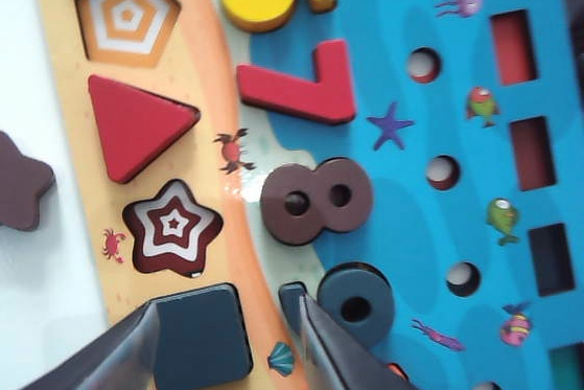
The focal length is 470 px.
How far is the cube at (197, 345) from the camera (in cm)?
15.5
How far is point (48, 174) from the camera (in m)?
0.151
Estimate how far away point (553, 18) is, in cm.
16.1
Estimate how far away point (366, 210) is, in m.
0.153
